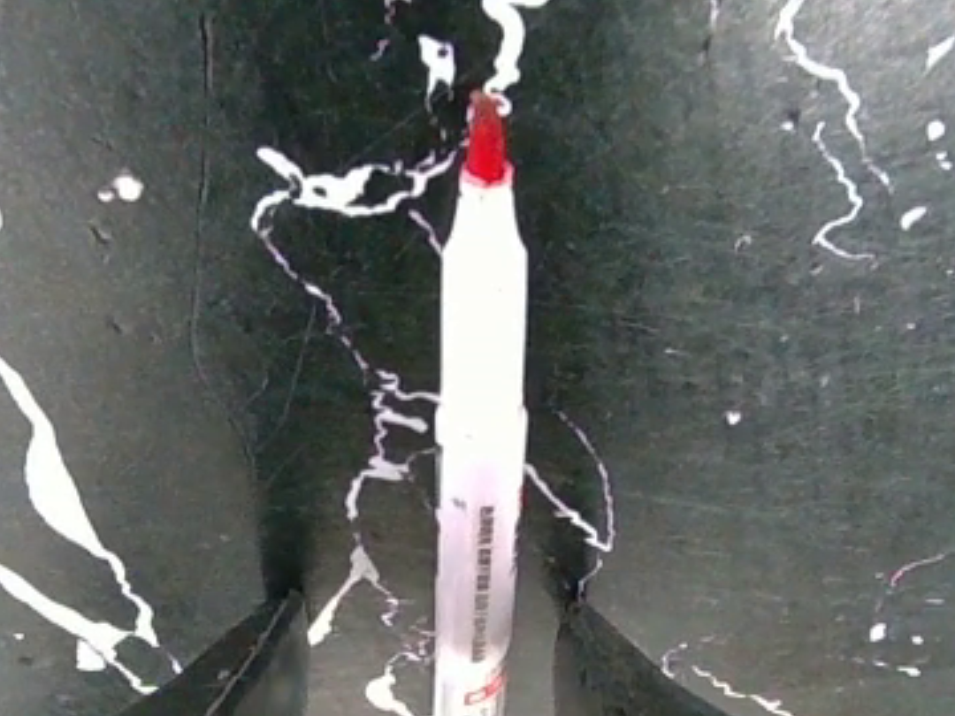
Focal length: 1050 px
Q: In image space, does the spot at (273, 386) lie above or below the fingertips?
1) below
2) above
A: 2)
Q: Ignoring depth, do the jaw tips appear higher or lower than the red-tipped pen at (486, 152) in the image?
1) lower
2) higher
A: 1)
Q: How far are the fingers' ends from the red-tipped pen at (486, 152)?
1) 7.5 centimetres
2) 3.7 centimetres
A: 1)
